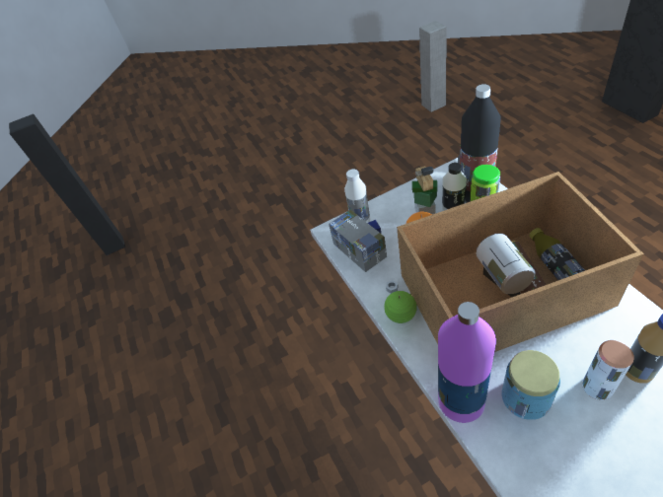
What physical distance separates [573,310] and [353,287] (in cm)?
47.2

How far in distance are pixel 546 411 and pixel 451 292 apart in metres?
0.32

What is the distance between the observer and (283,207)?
232.6cm

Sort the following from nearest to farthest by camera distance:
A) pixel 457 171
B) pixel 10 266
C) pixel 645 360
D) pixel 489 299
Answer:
pixel 645 360 < pixel 489 299 < pixel 457 171 < pixel 10 266

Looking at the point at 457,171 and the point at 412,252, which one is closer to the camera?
the point at 412,252

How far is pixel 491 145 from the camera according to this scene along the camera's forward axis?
1.13 meters

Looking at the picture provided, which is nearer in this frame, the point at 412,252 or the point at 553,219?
the point at 412,252

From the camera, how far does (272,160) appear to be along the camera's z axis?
2.59m

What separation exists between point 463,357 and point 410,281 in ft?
1.16

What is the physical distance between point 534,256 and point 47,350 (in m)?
1.90

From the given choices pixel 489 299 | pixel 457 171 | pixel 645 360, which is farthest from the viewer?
pixel 457 171

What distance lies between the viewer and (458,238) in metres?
1.10

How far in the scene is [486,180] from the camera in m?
1.11

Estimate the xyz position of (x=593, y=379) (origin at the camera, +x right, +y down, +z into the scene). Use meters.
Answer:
(0.465, 0.232, 0.851)

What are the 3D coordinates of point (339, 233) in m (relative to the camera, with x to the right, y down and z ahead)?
(0.021, -0.037, 1.168)

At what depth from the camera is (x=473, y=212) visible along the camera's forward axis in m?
1.05

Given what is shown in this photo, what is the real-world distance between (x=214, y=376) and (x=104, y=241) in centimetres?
92.8

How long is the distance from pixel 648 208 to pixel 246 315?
1.69 m

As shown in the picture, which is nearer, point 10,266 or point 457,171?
point 457,171

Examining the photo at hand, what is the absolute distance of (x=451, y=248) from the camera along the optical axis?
1.12m

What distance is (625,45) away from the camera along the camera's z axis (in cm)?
219.5

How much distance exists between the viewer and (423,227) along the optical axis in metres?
1.04

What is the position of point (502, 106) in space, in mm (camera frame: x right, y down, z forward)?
(913, -754, 2561)
